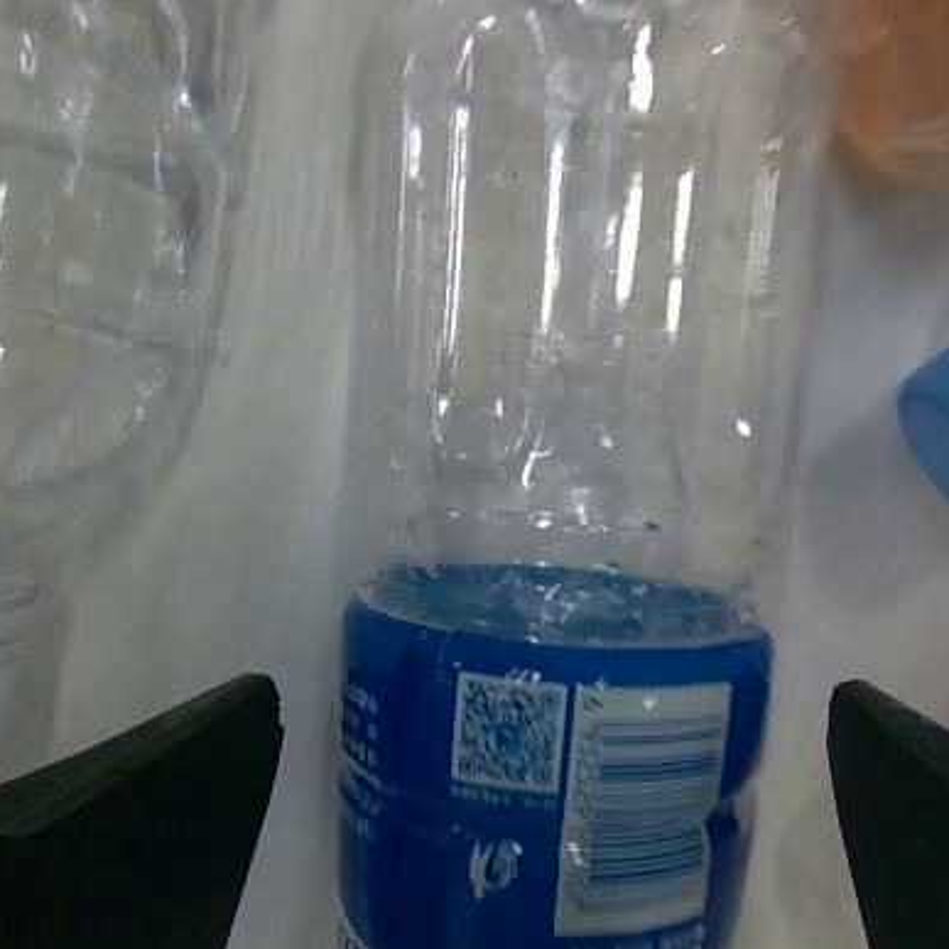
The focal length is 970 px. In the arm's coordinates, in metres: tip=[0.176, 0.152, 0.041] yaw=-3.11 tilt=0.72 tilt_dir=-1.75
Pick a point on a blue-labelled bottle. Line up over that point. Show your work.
Blue-labelled bottle: pixel (552, 805)
Spot straight below the gripper: (548, 700)
Gap right in the picture ≈ -0.003 m
Gap up in the picture ≈ -0.004 m
Picture right, in the arm's axes = (cos(yaw), sin(yaw)) = (cos(-3.11), sin(-3.11)) = (-1.000, -0.032)
Picture up, in the arm's axes = (-sin(yaw), cos(yaw)) = (0.032, -1.000)
Move = gap right × picture right + gap up × picture up = -0.003 × (-1.000, -0.032) + (-0.004) × (0.032, -1.000) = (0.003, 0.004) m
New position = tip + move = (0.176, 0.152) + (0.003, 0.004) = (0.179, 0.156) m
Distance to move = √(0.003² + 0.004²) = 0.005 m
Already lined up (within 0.02 m)? 0.005 < 0.02, so yes
